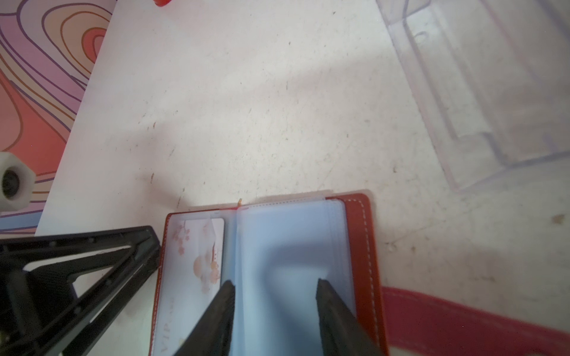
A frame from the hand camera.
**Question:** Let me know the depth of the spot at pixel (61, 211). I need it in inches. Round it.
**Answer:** It's about 12 inches away.

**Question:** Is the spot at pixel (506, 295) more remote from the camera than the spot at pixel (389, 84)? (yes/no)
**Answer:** No.

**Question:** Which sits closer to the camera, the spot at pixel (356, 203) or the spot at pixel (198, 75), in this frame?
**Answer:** The spot at pixel (356, 203).

